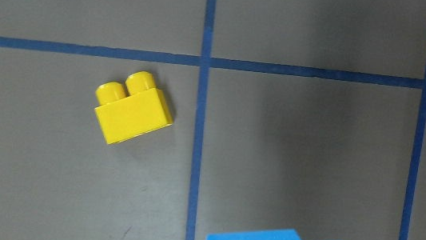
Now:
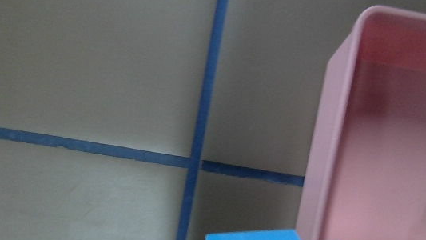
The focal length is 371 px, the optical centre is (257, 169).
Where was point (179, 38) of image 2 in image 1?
out of view
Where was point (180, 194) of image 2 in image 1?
[414, 112]
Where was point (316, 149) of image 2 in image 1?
out of view
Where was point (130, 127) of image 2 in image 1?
[372, 56]
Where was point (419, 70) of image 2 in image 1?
out of view
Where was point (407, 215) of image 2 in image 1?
out of view
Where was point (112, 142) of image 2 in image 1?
[356, 69]
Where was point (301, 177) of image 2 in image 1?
out of view
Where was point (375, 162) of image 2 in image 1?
out of view
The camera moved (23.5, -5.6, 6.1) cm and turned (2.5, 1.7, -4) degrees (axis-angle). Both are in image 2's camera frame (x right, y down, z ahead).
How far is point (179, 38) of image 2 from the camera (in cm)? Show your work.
Match in image 1: out of view, so can't triangulate
Estimated depth ≈ 33.8 cm
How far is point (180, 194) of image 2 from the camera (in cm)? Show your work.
Match in image 1: (414, 112)
Lens distortion: small
With the camera's turn undone = (414, 112) rotated by (-2.5, -1.7, 4) degrees = (403, 140)
Shift in x = 403 - 180 = 223 px
Pixels from centre = 403 - 257 = 146 px
Depth = (focal length × move right - pixels from centre × move ahead) / shift = (371 × 23.5 - 146 × 6.1) / 223 = (8718.5 - 890.6) / 223 = 7827.9 / 223 = 35.1 cm
